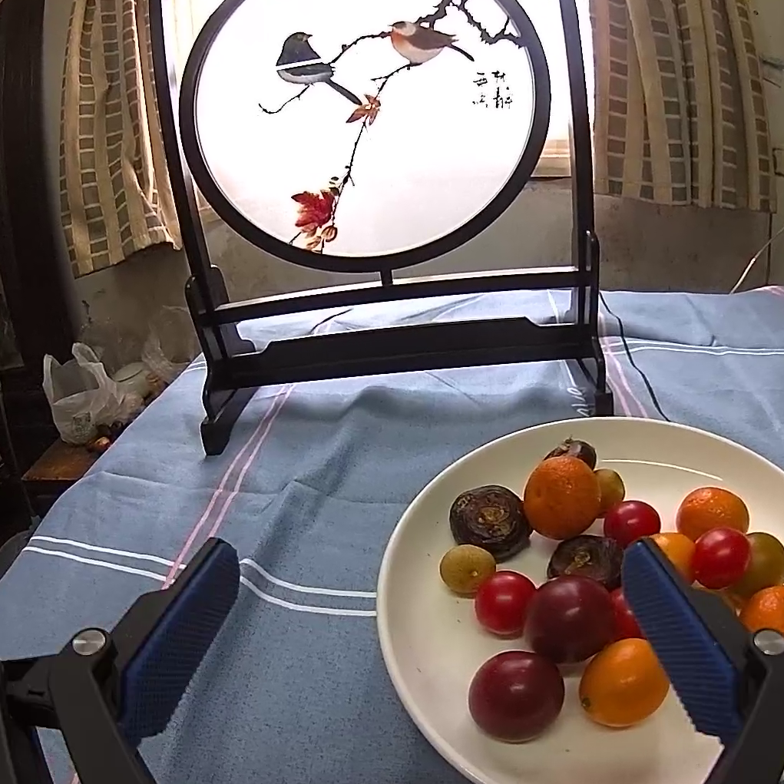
Question: Is the dark brown wrinkled fruit near column 489, row 518 narrow enough for the jaws at an opening of 20mm?
Answer: No.

Question: In terms of distance from the camera, is the white plate near column 587, row 775 closer or farther than the plastic bag near column 80, row 390?
Answer: Closer.

Question: Does the plastic bag near column 80, row 390 appear to the left or to the right of the blue striped cloth near column 292, row 761 in the frame?
Answer: Left.

Question: With respect to the dark brown wrinkled fruit near column 489, row 518, what is the relative position of the blue striped cloth near column 292, row 761 along the camera's left/right, up/down and forward/back axes?
Answer: Left by 93mm, down by 100mm, back by 84mm.

Question: To get the white plate near column 587, row 775 over to the blue striped cloth near column 292, row 761, would it have to go right or left in the image?
Answer: Left.

Question: What vertical direction in the picture is the white plate near column 587, row 775 from the dark brown wrinkled fruit near column 489, row 518, up or down?
Answer: Down.

